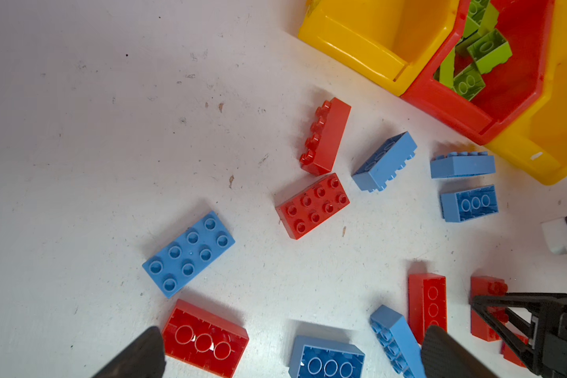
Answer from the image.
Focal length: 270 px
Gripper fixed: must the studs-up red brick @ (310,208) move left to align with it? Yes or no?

yes

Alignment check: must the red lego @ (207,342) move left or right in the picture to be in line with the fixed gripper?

right

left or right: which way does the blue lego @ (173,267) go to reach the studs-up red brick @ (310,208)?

right

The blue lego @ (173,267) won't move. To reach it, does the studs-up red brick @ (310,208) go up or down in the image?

down

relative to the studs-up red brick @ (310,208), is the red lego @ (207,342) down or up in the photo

down

